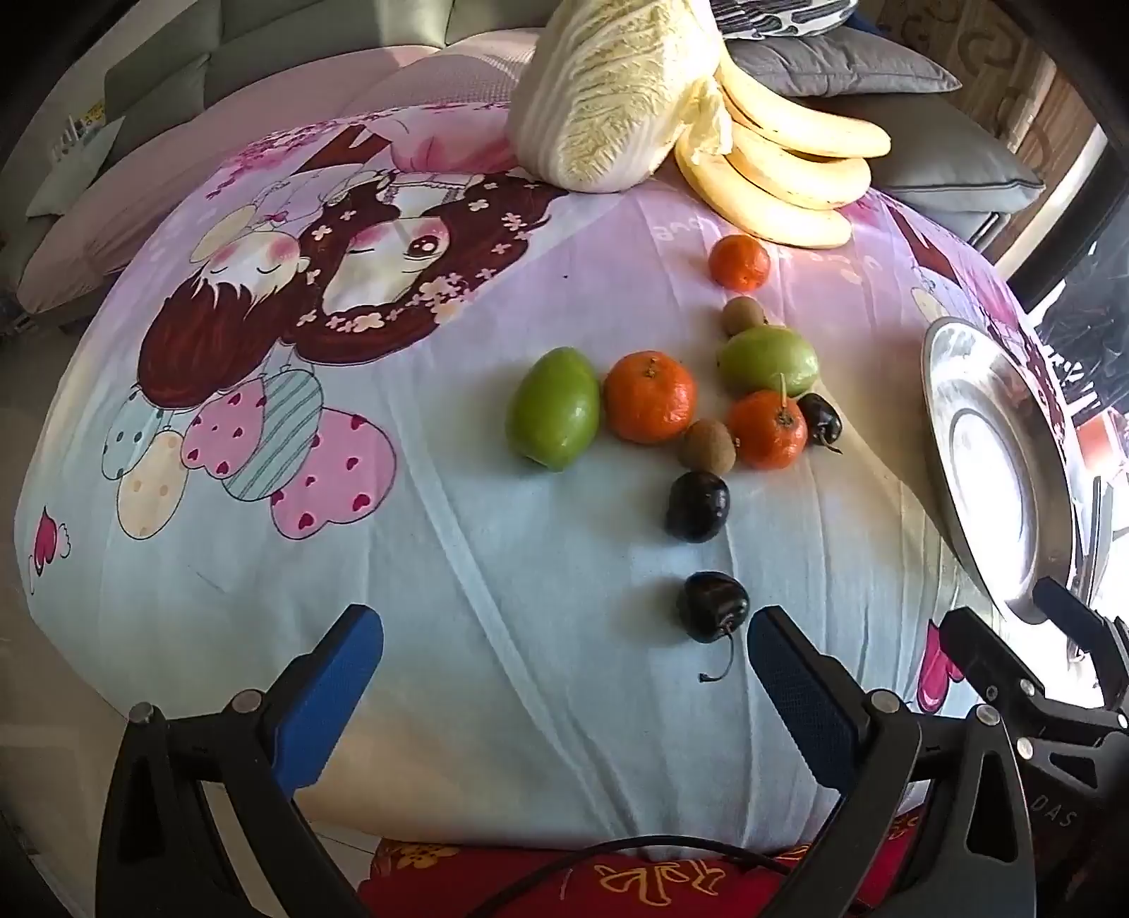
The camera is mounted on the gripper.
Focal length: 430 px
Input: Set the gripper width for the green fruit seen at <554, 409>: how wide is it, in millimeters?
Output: 35
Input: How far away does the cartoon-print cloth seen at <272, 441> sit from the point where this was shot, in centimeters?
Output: 18.0
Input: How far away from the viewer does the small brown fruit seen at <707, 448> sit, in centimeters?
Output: 17.2
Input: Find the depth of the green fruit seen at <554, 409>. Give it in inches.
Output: 6.5
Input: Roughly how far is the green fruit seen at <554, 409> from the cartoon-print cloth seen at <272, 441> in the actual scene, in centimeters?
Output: 14.3
